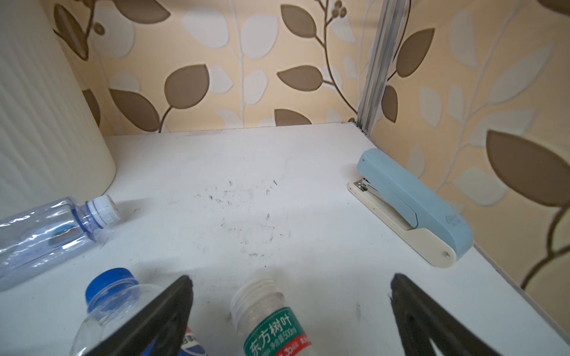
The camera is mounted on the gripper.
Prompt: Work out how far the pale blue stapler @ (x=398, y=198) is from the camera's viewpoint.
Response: Approx. 24 centimeters

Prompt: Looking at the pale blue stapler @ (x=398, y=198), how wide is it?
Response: Approx. 6 centimeters

